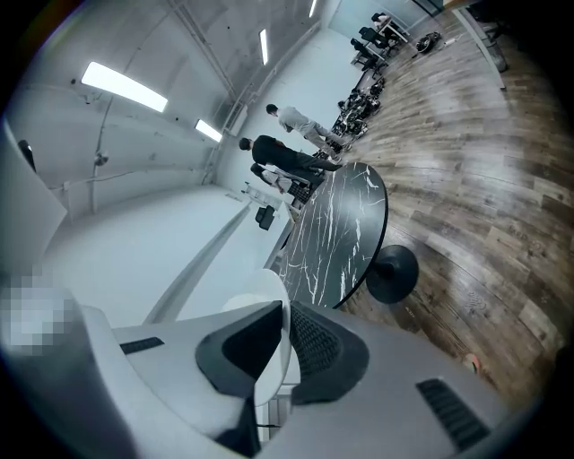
<question>Compute the depth of the table @ (341, 234) in camera coordinates. (Unit: cm)</question>
<answer>46 cm</answer>
<question>Which sits further from the lens, the spot at pixel (304, 195) or the spot at pixel (209, 177)?</question>
<answer>the spot at pixel (209, 177)</answer>
<question>How far is the table @ (341, 234) located from the spot at pixel (189, 236) in cm?</question>
<answer>187 cm</answer>
<question>The spot at pixel (212, 183) — depth in cm?</question>
<answer>429 cm</answer>
<question>Distance from camera: which is greater, the spot at pixel (338, 188) or the spot at pixel (336, 111)?</question>
<answer>the spot at pixel (336, 111)</answer>
